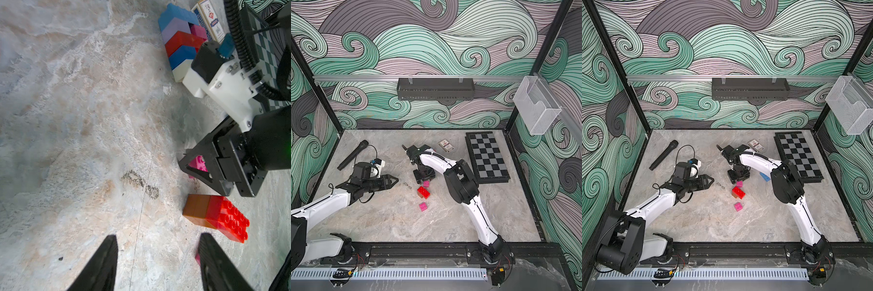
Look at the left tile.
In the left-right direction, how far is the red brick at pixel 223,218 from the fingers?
7.8 cm to the right

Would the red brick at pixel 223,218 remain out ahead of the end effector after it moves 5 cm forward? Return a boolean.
true

